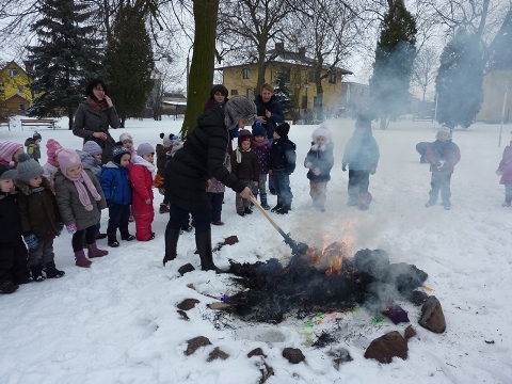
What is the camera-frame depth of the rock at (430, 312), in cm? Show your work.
Edges: (433, 295), (433, 332)
True size across the view ≈ 34.1 cm
Apparent size = 332 − 295 = 37 px
Focal length ≈ 350 px
Distance = focal length × true size ÷ apparent size = 350 × 34.1 ÷ 37 = 322.6 cm
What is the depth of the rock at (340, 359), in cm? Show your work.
Edges: (328, 350), (338, 369)
True size across the view ≈ 17.3 cm
Apparent size = √((338 − 328)² + (369 − 350)²) = 21 px
Distance = focal length × true size ÷ apparent size = 350 × 17.3 ÷ 21 = 288.3 cm
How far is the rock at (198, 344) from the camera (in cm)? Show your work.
Edges: (184, 353), (209, 340)
True size across the view ≈ 23.3 cm
Apparent size = √((209 − 184)² + (353 − 340)²) = 28 px
Distance = focal length × true size ÷ apparent size = 350 × 23.3 ÷ 28 = 291.2 cm
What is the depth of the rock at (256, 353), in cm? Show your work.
Edges: (247, 356), (266, 356)
True size across the view ≈ 15.7 cm
Apparent size = 266 − 247 = 19 px
Distance = focal length × true size ÷ apparent size = 350 × 15.7 ÷ 19 = 289.2 cm
